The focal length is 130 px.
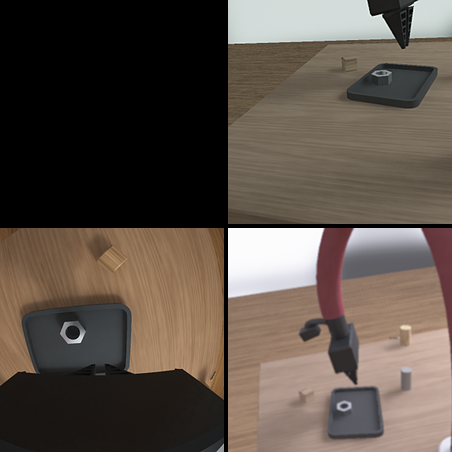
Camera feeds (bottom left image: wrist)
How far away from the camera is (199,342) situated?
0.759 ft

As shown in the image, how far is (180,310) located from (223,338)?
200.5cm

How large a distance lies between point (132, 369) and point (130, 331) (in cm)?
8.1

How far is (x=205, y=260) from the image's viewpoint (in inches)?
6.51

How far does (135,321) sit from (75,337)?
0.309ft

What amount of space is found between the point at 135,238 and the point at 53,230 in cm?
12.4

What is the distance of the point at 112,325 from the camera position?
0.188 m

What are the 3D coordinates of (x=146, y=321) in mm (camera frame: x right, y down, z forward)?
(56, -29, 197)

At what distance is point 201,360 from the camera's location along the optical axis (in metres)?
0.254

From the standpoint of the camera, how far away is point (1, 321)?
15.8 centimetres

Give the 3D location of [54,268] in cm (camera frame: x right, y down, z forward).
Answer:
(-8.0, -10.3, 14.6)

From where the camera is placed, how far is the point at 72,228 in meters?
0.125

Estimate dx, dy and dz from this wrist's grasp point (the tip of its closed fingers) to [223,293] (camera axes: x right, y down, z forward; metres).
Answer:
(1.521, -0.636, 0.979)

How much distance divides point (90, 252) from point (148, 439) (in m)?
0.197

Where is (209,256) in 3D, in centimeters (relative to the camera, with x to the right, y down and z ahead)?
(20.6, -16.9, 16.2)

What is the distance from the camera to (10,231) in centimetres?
57.8

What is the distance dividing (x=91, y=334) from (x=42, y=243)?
165 mm

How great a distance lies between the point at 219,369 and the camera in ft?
5.450

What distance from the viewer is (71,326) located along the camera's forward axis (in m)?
0.179
